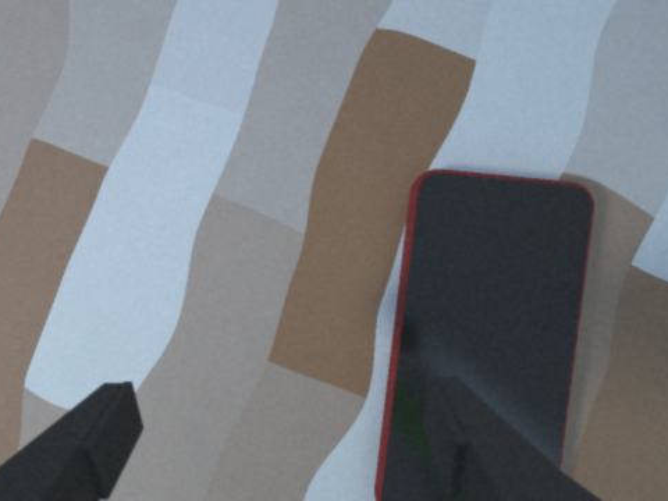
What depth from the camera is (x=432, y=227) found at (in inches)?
6.10

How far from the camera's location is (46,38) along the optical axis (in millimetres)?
157

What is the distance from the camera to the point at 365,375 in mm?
163

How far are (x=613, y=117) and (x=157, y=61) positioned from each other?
190 millimetres

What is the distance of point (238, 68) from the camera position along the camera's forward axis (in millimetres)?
160

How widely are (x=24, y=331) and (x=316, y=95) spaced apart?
16.7 centimetres

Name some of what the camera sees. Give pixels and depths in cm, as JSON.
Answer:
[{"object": "phone", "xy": [484, 313], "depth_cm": 15.6}]

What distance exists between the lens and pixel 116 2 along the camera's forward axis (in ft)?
0.519

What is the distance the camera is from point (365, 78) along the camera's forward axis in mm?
162

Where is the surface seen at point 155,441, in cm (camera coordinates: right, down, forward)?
(-7.9, 8.5, 16.1)

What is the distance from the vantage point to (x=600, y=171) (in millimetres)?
165

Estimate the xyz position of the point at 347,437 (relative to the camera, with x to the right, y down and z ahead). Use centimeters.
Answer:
(0.5, 8.0, 16.4)

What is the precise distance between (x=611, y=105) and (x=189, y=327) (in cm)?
19.7

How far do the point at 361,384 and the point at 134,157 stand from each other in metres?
0.139

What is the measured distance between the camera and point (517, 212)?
0.156 metres
